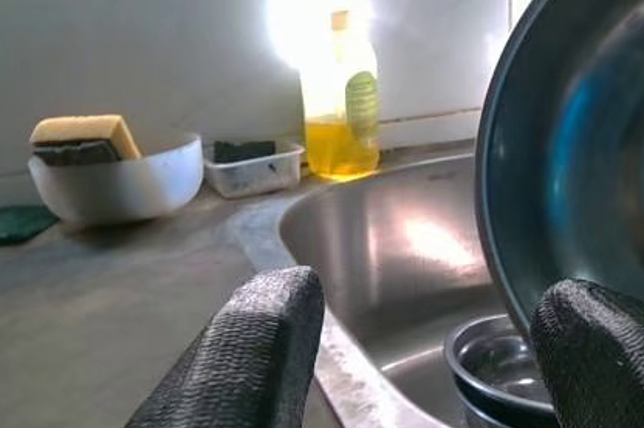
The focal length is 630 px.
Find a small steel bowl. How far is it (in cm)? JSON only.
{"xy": [494, 363], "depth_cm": 50.9}
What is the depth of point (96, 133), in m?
0.457
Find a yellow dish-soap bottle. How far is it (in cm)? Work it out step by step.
Position in the image: (339, 73)
Edge pixels: (300, 77), (376, 75)
Apparent size = √((376 - 300)² + (77 - 75)²) = 76 px
True size ≈ 7.0 cm
Distance = focal length · true size / apparent size = 630 · 7.0 / 76 = 58.0 cm
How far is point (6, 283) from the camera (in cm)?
41.1
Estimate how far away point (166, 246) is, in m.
0.456
